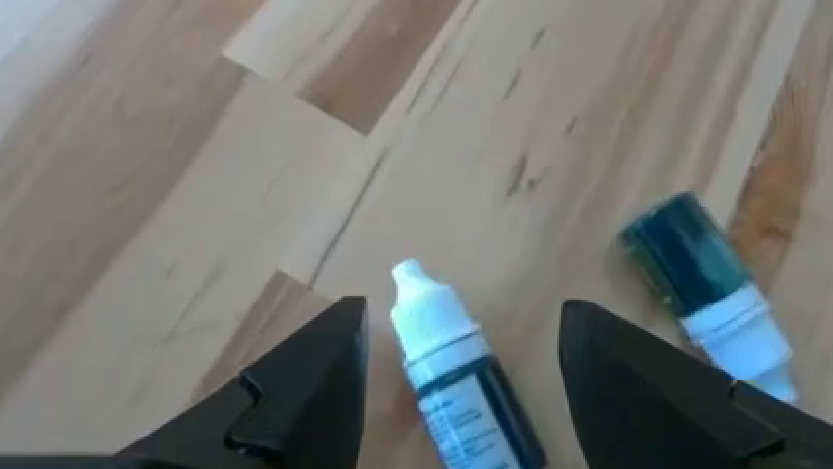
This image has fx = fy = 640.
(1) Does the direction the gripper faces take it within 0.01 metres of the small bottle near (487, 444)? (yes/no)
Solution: No
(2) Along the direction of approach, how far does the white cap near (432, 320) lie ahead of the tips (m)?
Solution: ~0.016 metres
